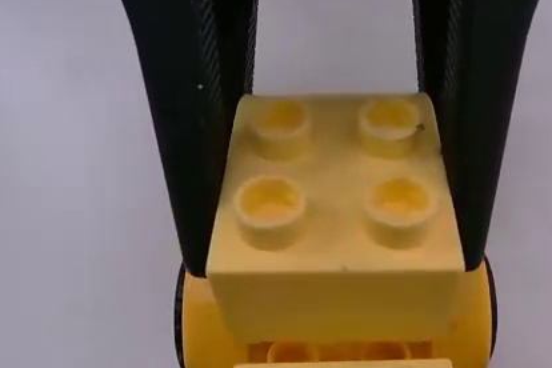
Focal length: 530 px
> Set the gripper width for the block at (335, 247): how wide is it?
approximately 3.3 cm
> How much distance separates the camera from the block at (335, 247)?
approximately 7.0 cm
